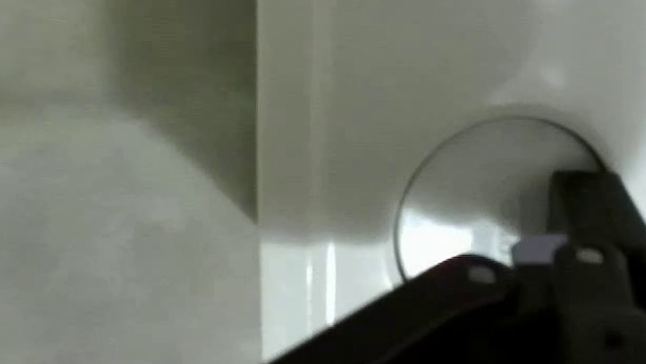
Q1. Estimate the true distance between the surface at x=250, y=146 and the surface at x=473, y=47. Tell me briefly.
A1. Approximately 15.2 cm.

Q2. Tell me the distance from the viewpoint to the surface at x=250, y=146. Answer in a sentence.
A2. It's 32.0 cm away.

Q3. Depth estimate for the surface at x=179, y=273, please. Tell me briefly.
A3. About 33.5 cm.

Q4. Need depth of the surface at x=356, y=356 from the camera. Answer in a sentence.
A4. The depth is 10.2 cm.

